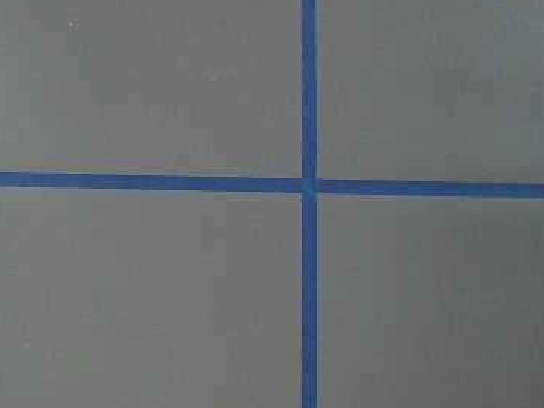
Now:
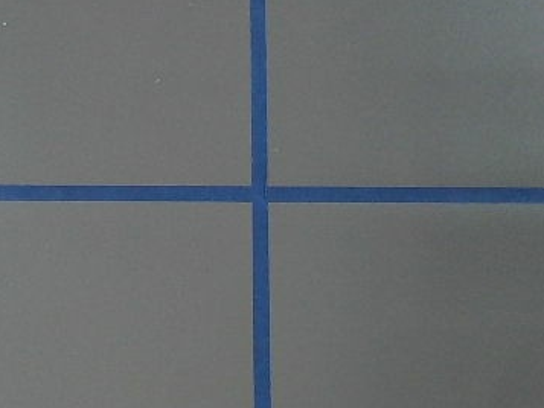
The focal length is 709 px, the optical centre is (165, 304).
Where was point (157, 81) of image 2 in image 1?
[213, 79]
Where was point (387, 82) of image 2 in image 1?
[431, 83]
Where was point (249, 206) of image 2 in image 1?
[298, 197]
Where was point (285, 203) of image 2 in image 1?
[333, 194]
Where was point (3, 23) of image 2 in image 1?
[69, 23]
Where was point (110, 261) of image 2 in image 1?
[166, 246]
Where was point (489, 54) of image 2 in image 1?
[529, 57]
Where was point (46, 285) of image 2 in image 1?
[106, 267]
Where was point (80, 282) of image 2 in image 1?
[137, 265]
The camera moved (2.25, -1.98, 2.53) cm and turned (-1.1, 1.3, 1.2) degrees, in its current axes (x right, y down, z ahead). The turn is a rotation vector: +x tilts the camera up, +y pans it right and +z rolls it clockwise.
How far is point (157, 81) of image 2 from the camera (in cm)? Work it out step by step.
Same point in image 1: (213, 79)
Lens distortion: small
Without the rotation = (213, 79) rotated by (1.1, -1.3, -1.2) degrees = (192, 63)
Shift in x = 192 − 157 = 35 px
Pixels from centre = 192 − 165 = 27 px
Depth = (focal length × move right − pixels from centre × move ahead) / shift = (709 × 2.25 − 27 × 2.53) / 35 = (1595.25 − 68.31) / 35 = 1526.94 / 35 = 43.6 cm
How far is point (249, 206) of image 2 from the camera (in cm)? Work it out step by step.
Same point in image 1: (298, 197)
Lens distortion: small
Without the rotation = (298, 197) rotated by (1.1, -1.3, -1.2) degrees = (279, 181)
Shift in x = 279 − 249 = 30 px
Pixels from centre = 279 − 165 = 114 px
Depth = (focal length × move right − pixels from centre × move ahead) / shift = (709 × 2.25 − 114 × 2.53) / 30 = (1595.25 − 288.42) / 30 = 1306.83 / 30 = 43.6 cm
